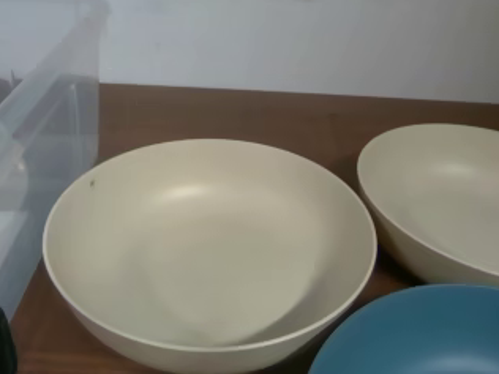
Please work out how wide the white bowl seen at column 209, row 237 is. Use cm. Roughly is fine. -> about 19 cm
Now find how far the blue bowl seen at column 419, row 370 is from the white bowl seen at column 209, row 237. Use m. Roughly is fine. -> about 0.17 m
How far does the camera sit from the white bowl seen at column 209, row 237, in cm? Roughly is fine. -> about 38 cm
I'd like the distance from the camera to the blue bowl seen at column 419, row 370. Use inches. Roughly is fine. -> about 11 in
